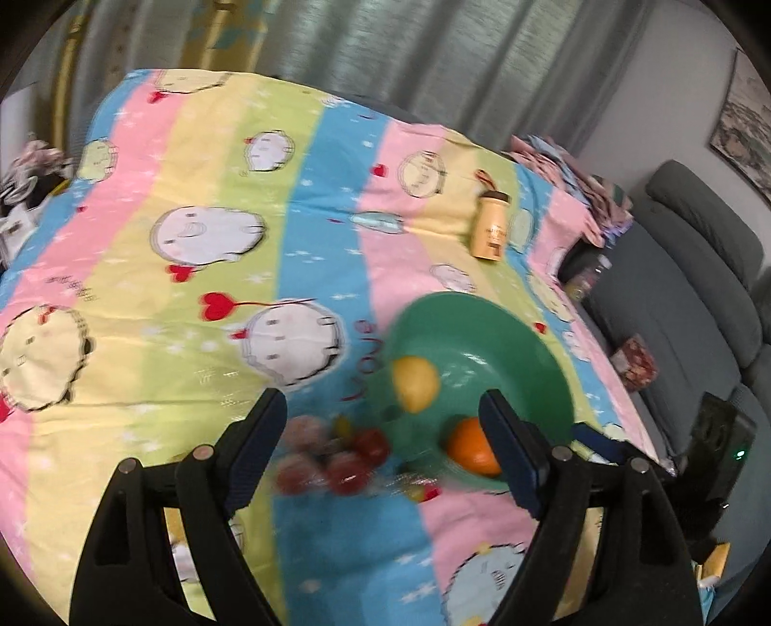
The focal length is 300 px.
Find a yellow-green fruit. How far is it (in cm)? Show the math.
Position in the image: (416, 377)
Edge pixels: (408, 356), (425, 408)
Apparent size = sqrt((425 - 408)^2 + (408 - 356)^2) = 55 px
Actual size: about 4.9 cm
Depth = focal length * actual size / apparent size = 300 * 4.9 / 55 = 26.7 cm
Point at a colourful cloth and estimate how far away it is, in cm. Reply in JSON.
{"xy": [242, 229], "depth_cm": 36.9}
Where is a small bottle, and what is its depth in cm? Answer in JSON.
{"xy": [488, 240], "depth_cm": 53.3}
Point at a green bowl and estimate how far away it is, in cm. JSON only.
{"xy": [480, 348], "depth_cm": 34.0}
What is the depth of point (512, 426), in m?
0.09
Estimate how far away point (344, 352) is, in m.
0.30
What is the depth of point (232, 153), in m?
0.38
